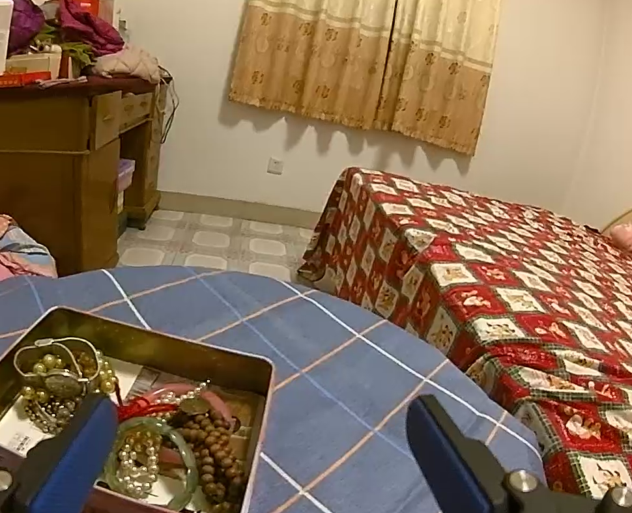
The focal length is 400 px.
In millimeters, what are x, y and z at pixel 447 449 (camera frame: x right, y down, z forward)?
(33, 44, 83)

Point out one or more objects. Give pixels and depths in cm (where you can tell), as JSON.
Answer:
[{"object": "stiff green bangle", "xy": [153, 459]}, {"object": "bed", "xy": [563, 316], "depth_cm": 62.4}, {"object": "cabinet", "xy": [36, 166], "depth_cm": 99.8}, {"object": "tin", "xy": [114, 361], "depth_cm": 31.5}]

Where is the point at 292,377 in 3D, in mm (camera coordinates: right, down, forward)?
(-21, 113, 362)

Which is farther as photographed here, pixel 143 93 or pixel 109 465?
pixel 143 93

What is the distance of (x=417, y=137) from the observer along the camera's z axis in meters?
2.289

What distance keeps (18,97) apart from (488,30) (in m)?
2.480

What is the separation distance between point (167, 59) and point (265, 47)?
55.6cm

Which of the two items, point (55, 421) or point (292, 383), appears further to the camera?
point (292, 383)

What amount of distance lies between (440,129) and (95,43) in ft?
6.322

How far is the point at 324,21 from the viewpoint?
1949 millimetres

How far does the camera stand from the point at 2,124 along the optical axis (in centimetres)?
91.3

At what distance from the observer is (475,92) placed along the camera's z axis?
2.218 meters

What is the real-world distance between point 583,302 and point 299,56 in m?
1.885

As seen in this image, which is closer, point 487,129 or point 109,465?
point 109,465

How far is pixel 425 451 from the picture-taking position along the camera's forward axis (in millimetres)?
93

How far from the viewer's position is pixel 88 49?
3.988ft

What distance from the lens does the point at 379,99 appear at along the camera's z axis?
218.5cm

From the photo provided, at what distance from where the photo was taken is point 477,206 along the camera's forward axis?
140.6cm
